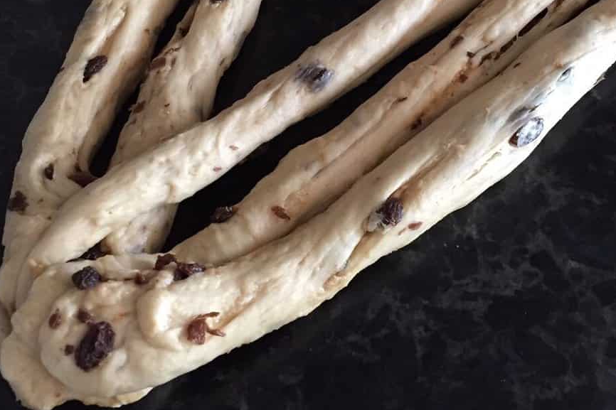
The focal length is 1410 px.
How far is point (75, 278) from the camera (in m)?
0.46
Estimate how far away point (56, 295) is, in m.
0.46
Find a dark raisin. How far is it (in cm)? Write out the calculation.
Position in the image: (94, 345)
Opposite edges: (80, 368), (108, 322)
Span in pixels = √((108 - 80)² + (368 - 322)²) = 54 px
True span ≈ 1.7 cm
Distance from the camera = focal length · true span / span in pixels = 1410 · 1.7 / 54 = 44.4 cm
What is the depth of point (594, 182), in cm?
51.2
